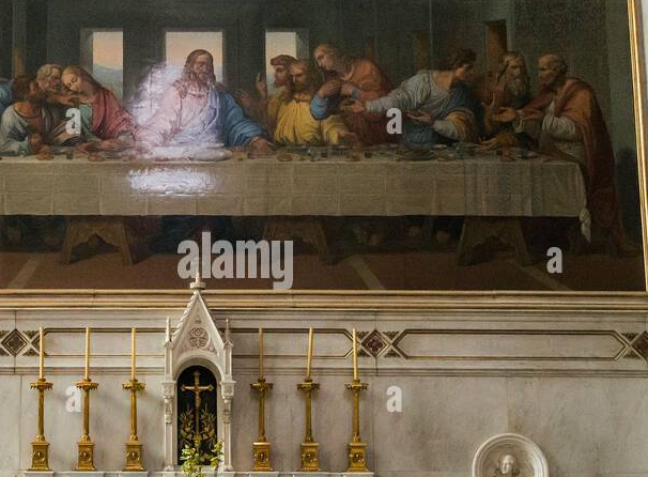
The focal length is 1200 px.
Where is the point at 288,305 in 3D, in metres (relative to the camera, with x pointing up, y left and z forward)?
(-0.70, 0.38, 12.58)

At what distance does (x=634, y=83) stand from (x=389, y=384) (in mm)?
4206

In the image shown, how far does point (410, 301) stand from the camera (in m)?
12.7

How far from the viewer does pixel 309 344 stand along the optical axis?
40.1 feet

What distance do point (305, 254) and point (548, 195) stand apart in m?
2.66

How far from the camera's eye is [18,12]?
42.8 feet

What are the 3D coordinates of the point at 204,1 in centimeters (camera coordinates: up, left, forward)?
(259, 131, 1329)

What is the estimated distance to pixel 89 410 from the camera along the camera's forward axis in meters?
12.1

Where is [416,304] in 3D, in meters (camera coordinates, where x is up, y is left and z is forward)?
(-0.69, -0.96, 12.68)

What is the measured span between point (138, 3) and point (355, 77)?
8.20 feet

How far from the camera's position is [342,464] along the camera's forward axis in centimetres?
1227

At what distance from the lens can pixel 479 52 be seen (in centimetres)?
1332

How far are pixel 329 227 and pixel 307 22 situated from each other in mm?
2292

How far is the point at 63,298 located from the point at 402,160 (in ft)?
12.8

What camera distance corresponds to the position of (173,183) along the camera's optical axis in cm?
1280

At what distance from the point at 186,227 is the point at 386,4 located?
10.8 ft

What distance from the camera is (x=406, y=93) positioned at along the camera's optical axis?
13180 mm

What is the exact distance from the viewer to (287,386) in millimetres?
12420
